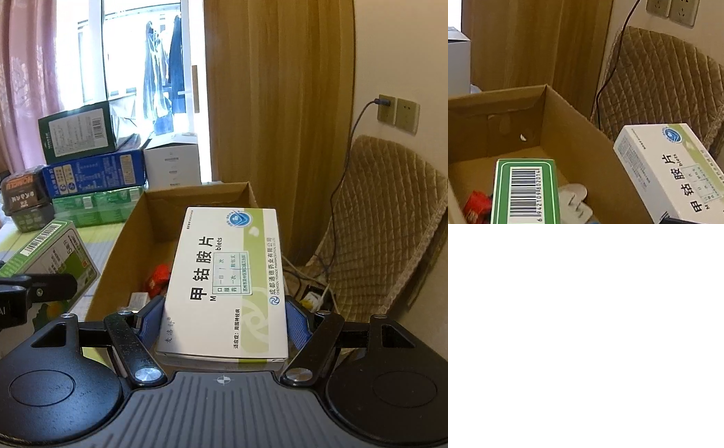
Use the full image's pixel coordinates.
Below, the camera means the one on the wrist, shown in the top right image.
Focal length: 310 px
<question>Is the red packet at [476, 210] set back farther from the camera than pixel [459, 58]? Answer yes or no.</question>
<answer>No.</answer>
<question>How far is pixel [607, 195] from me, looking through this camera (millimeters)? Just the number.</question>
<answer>425</answer>
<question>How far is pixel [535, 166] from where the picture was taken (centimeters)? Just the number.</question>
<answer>14.7</answer>
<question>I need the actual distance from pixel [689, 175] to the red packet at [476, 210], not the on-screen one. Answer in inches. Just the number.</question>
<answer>10.8</answer>
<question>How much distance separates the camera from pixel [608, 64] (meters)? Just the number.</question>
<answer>0.947</answer>
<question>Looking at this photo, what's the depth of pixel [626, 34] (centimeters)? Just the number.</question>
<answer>90.0</answer>
